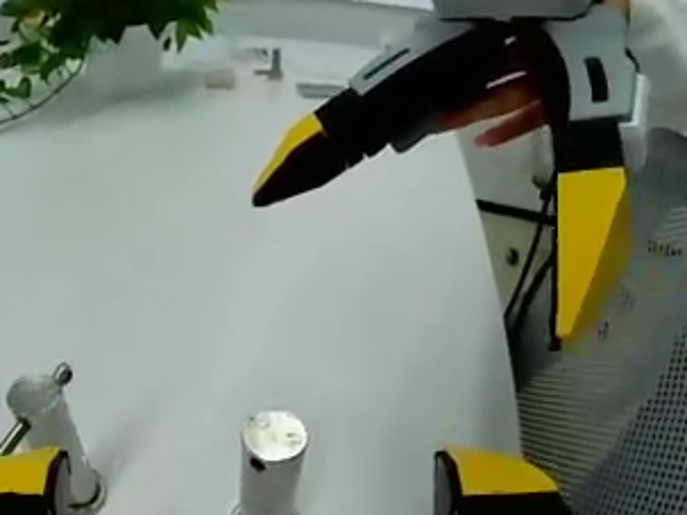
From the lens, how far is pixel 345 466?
20.0 centimetres

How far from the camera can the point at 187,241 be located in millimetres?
345

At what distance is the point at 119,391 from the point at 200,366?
4.6 centimetres

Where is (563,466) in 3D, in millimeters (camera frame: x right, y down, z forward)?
(119, 105, 213)

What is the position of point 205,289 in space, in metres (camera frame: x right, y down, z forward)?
(-0.088, 0.021, 0.298)

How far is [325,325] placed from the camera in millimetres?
284

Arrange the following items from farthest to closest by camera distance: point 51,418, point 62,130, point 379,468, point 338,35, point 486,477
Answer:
point 338,35 > point 62,130 > point 379,468 > point 51,418 > point 486,477

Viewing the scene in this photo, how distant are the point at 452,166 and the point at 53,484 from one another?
552mm

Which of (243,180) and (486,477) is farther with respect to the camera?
(243,180)

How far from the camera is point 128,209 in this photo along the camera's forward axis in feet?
1.24

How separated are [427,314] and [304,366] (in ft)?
0.31

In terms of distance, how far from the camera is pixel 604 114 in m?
0.13

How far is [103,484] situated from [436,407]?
165 millimetres

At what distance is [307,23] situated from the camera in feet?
6.94

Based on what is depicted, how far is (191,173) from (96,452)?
334 millimetres

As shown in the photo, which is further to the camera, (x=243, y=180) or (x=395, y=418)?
(x=243, y=180)

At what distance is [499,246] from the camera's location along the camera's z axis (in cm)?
205.9

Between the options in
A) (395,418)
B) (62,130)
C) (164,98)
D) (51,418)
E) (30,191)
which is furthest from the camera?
(164,98)

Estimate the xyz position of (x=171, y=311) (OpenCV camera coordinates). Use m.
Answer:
(-0.102, 0.033, 0.273)

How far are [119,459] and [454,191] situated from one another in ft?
1.37

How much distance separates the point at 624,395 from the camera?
204mm

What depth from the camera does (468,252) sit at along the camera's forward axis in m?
0.39

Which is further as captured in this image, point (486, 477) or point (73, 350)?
point (73, 350)
